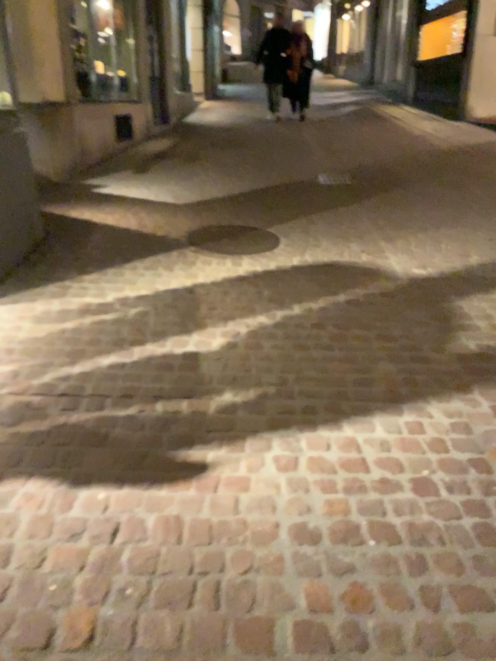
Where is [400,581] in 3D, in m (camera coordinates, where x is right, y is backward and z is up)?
(0.42, -1.51, -0.71)

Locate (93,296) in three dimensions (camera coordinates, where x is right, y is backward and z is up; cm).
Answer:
(-87, -313, 15)

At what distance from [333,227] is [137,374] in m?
2.47

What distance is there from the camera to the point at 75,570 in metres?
1.52

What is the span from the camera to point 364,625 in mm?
1397

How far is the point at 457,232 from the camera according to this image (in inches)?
167

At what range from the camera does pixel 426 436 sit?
208 centimetres

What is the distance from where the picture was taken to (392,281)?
11.4 ft

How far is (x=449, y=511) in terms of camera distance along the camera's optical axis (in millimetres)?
1743

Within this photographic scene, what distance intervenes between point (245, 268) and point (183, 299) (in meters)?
0.63

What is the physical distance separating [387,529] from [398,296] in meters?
1.82

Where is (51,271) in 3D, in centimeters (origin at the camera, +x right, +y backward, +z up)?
(-125, -353, 33)

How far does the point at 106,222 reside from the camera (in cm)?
430

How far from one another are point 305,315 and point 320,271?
69 cm

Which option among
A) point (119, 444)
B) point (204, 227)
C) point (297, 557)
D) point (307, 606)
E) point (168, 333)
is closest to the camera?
point (307, 606)

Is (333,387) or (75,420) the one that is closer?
(75,420)

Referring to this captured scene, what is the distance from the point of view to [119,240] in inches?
162

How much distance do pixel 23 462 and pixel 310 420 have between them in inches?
41.4

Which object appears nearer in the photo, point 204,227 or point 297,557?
point 297,557

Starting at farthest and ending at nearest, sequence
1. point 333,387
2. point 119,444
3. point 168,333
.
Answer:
point 168,333 > point 333,387 > point 119,444

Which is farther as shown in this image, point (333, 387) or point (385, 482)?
point (333, 387)

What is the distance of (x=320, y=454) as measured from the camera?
6.48ft

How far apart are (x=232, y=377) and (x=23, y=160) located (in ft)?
7.16
